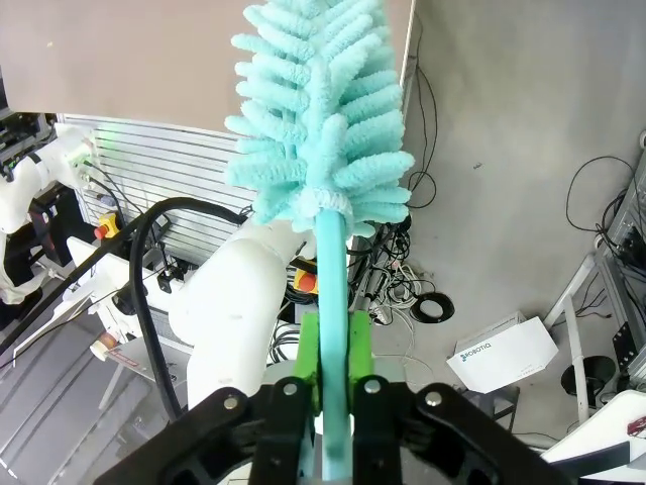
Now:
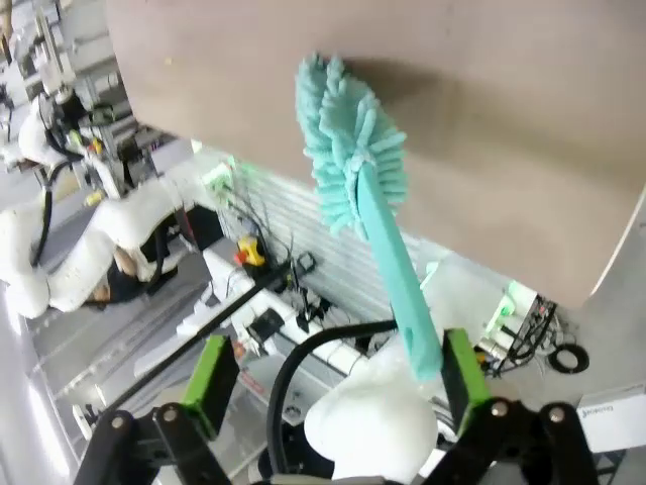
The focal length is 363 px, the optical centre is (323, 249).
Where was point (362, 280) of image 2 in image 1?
[212, 226]
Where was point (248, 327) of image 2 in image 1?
[116, 299]
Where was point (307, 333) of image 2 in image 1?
[170, 294]
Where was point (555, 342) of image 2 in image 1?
[415, 292]
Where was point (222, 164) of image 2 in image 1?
[84, 144]
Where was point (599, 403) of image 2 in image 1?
[475, 344]
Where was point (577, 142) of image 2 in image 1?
hidden
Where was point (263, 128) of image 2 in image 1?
[122, 80]
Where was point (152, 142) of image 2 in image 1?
[15, 158]
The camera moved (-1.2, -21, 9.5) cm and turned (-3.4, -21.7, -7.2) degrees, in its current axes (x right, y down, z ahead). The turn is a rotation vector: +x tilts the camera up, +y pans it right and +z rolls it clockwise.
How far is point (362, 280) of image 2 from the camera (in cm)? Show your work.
In image 1: (212, 226)
Lens distortion: small
Corrected for the turn = (212, 226) rotated by (3.4, 21.7, 7.2) degrees = (357, 201)
Disparity in y = 201 - 280 = -79 px
Pixels from centre = 201 - 249 = -48 px
Depth = (focal length × move down - pixels from centre × move ahead) / disparity = (363 × (-21) - (-48) × 9.5) / (-79) = (-7623 - (-456)) / (-79) = -7167 / (-79) = 90.7 cm
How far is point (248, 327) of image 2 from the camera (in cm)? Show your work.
In image 1: (116, 299)
Lens distortion: too large to triangulate
Depth ≈ 110.2 cm
